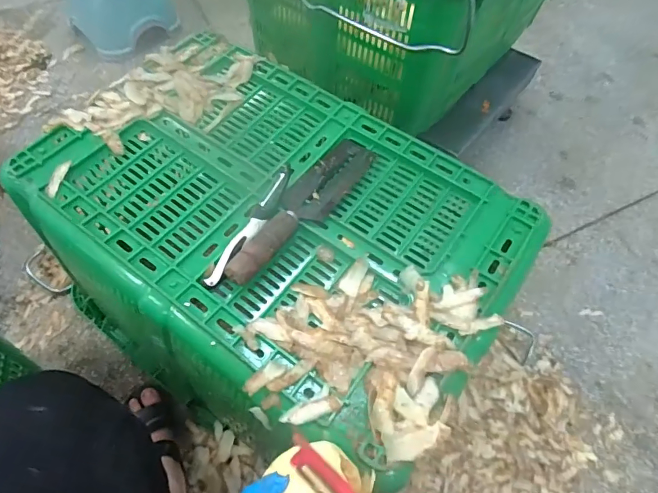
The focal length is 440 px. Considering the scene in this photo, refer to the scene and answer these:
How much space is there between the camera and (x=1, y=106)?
0.98m

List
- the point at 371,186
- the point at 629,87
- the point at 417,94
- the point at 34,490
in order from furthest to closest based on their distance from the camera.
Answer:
the point at 629,87
the point at 417,94
the point at 371,186
the point at 34,490

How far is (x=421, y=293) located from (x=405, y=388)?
0.10m

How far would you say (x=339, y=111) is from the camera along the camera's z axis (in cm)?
58.9

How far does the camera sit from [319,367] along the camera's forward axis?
43.0cm

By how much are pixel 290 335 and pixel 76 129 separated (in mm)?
383

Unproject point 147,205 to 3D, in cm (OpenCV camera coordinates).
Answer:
(-21.6, -4.9, 50.7)

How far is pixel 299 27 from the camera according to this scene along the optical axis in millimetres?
732

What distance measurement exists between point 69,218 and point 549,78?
113.3 centimetres

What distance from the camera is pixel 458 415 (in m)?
0.74

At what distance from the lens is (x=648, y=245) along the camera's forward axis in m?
0.96

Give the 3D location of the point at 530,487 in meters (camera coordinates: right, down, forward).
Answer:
(0.310, 0.374, 0.706)

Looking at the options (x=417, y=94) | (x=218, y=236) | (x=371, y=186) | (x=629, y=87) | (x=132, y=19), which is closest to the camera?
(x=218, y=236)

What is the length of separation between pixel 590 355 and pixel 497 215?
479mm

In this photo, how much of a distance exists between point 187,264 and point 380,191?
0.24m

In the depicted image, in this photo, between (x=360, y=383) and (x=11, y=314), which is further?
(x=11, y=314)

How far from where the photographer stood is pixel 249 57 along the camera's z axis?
0.60 meters

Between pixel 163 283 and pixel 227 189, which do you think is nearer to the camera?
pixel 163 283

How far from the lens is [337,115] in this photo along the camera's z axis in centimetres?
58.6

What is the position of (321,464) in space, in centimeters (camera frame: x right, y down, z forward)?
(-0.7, 16.6, 33.4)

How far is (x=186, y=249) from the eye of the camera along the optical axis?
482 mm

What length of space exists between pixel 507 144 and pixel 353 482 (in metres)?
0.91
